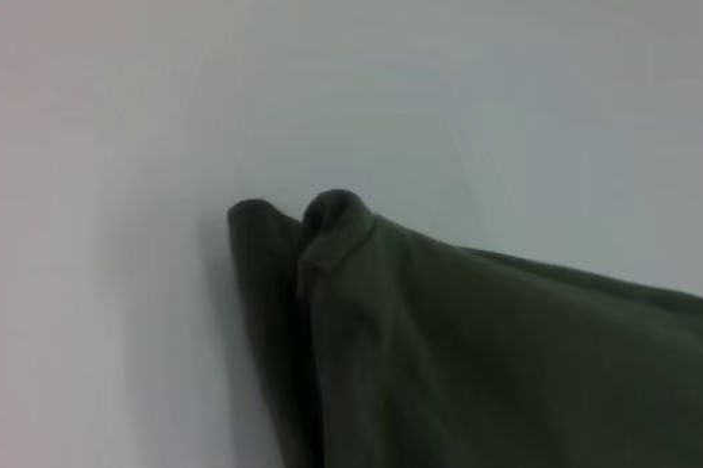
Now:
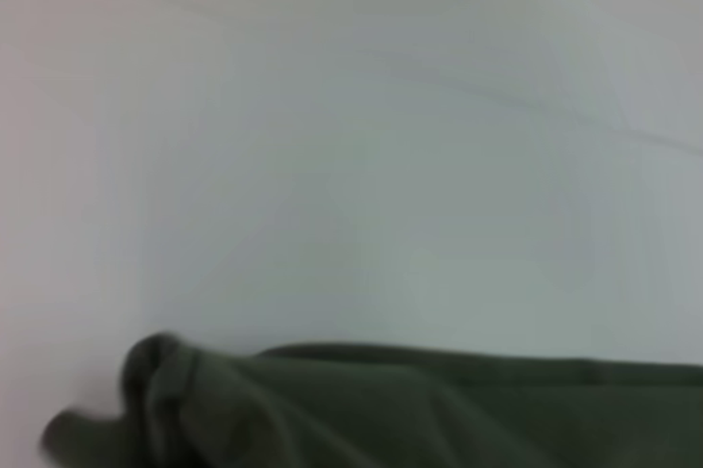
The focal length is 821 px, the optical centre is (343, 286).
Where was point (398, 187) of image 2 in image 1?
[611, 114]
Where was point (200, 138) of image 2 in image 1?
[427, 33]
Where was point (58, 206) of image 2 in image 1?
[299, 77]
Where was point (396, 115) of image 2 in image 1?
[609, 42]
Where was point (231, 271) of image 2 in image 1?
[456, 169]
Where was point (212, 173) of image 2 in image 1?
[438, 70]
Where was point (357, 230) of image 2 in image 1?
[573, 150]
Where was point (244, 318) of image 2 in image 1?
[468, 218]
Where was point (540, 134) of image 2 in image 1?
out of view
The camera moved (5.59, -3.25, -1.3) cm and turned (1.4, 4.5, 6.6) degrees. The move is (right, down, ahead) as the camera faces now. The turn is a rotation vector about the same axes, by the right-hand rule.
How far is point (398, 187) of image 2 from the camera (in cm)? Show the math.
Match in image 1: (611, 114)
Lens distortion: small
Without the rotation = (611, 114) rotated by (-1.4, -4.5, -6.6) degrees = (521, 113)
Shift in x = 521 - 398 = 123 px
Pixels from centre = 521 - 343 = 178 px
Depth = (focal length * move right - pixels from centre * move ahead) / shift = (821 * 5.59 - 178 * (-1.3)) / 123 = (4589.39 - (-231.4)) / 123 = 4820.79 / 123 = 39.2 cm
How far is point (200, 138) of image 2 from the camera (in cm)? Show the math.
Match in image 1: (427, 33)
Lens distortion: small
Without the rotation = (427, 33) rotated by (-1.4, -4.5, -6.6) degrees = (334, 51)
Shift in x = 334 - 200 = 134 px
Pixels from centre = 334 - 343 = -9 px
Depth = (focal length * move right - pixels from centre * move ahead) / shift = (821 * 5.59 - (-9) * (-1.3)) / 134 = (4589.39 - 11.7) / 134 = 4577.69 / 134 = 34.2 cm
